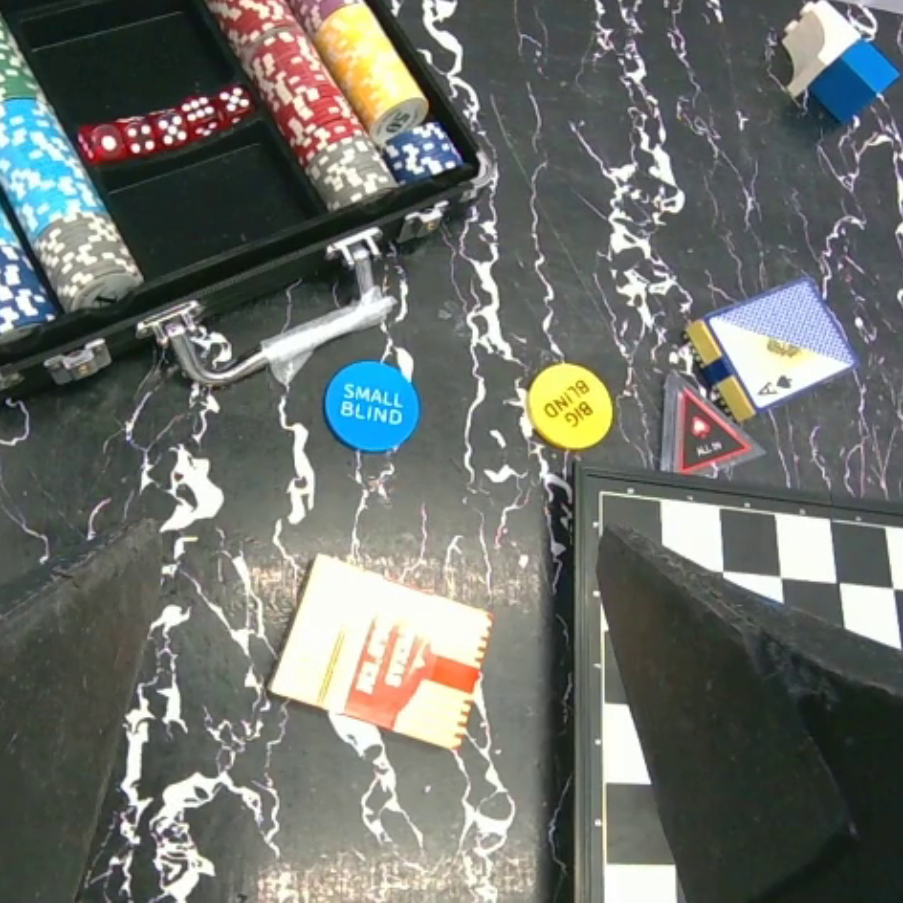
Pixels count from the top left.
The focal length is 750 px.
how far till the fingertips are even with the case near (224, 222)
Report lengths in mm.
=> The remaining forward travel before the fingers are even with the case near (224, 222) is 273 mm.
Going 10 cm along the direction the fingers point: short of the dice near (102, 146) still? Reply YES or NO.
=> YES
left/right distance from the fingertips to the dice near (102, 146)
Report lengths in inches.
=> The horizontal offset in the image from the tool tip to the dice near (102, 146) is 5.7 in left.
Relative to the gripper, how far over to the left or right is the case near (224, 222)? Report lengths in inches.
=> The left/right gap between the gripper fingers and the case near (224, 222) measures 3.4 in left.
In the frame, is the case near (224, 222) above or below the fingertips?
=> In the frame, the case near (224, 222) is above the fingertips.
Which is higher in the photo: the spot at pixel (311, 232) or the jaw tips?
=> In the photo, the spot at pixel (311, 232) appears higher than the jaw tips.
